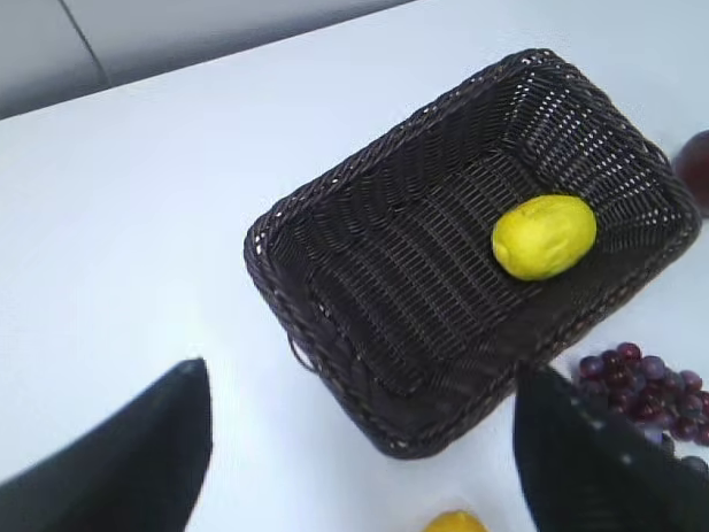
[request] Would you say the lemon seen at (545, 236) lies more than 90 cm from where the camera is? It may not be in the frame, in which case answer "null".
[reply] No
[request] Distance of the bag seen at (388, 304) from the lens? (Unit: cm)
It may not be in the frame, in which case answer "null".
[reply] null
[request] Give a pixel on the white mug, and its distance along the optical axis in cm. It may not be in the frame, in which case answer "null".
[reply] null
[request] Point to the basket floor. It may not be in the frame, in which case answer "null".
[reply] (374, 280)
